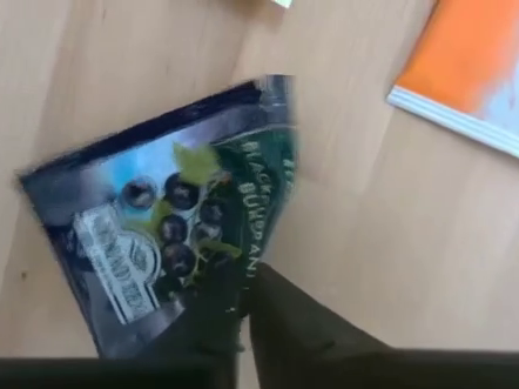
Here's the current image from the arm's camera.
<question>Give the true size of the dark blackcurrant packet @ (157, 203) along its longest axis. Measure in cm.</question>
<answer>about 6.2 centimeters</answer>
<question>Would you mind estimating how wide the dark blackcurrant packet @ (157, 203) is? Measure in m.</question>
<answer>about 0.041 meters</answer>
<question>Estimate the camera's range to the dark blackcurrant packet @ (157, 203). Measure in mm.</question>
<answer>about 92 millimeters</answer>
